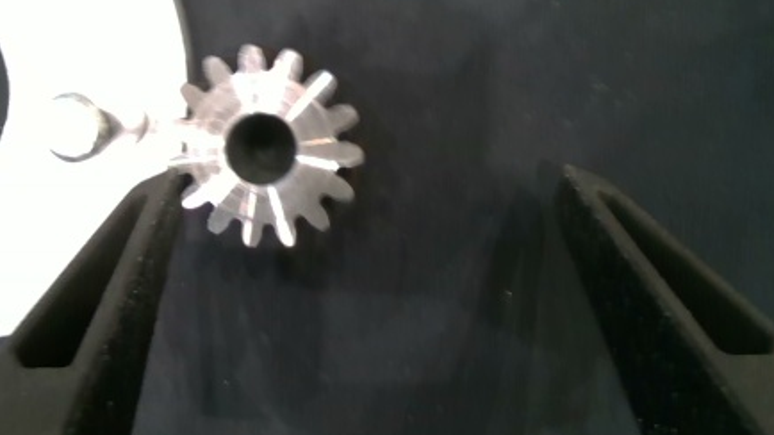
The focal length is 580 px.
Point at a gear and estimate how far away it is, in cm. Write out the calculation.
Position in the image: (289, 150)
Opposite edges: (255, 244), (283, 50)
Apparent size = √((283 − 255)² + (244 − 50)²) = 196 px
Actual size ≈ 4.2 cm
Distance from the camera = focal length × actual size ÷ apparent size = 580 × 4.2 ÷ 196 = 12.4 cm
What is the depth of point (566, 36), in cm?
13.2
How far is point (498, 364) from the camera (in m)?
0.15
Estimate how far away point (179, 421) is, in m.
0.17
